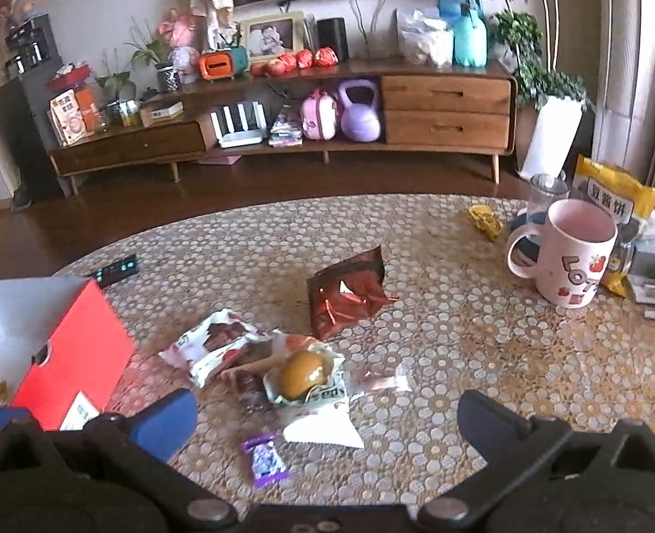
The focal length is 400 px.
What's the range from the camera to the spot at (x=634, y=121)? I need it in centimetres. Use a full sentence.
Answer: Seen from the camera, the spot at (x=634, y=121) lies at a depth of 113.7 centimetres.
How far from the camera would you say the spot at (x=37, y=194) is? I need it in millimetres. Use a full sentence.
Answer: In camera coordinates, the spot at (x=37, y=194) has a depth of 2273 millimetres.
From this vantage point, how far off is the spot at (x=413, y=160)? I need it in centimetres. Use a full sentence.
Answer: The distance between the lens and the spot at (x=413, y=160) is 180.3 centimetres.
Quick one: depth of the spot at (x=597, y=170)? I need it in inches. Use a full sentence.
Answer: The distance from the camera to the spot at (x=597, y=170) is 14.1 inches.
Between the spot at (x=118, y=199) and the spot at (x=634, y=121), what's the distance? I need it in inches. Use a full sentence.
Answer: The direct distance between the spot at (x=118, y=199) and the spot at (x=634, y=121) works out to 97.2 inches.
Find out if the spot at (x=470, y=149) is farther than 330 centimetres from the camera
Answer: no
